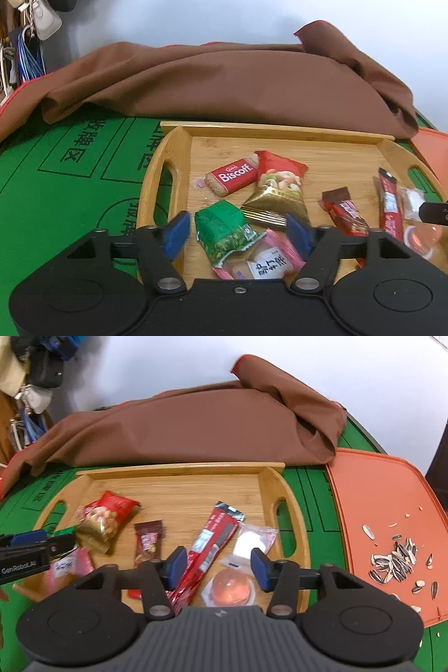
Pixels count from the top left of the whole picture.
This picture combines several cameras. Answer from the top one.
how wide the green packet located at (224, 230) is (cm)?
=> 4
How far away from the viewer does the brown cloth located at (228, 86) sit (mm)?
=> 335
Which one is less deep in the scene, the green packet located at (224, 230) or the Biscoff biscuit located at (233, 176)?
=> green packet
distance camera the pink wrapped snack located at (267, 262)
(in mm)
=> 152
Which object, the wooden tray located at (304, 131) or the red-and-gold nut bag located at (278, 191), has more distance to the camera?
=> wooden tray
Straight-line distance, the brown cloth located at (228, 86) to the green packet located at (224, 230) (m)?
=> 0.23
